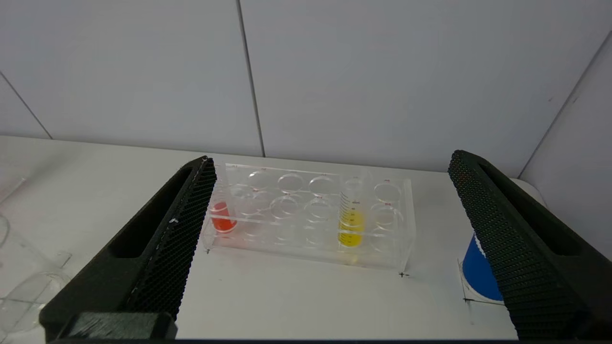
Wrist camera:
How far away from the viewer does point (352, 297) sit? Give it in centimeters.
Somewhere near 33.3 cm.
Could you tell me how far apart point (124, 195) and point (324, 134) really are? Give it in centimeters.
Around 30.6 cm, point to point.
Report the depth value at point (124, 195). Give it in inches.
Roughly 17.7 in.
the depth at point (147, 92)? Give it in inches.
Point (147, 92) sits about 18.1 in away.
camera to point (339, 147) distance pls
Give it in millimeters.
That's 480 mm.
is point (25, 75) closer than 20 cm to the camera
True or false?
False.
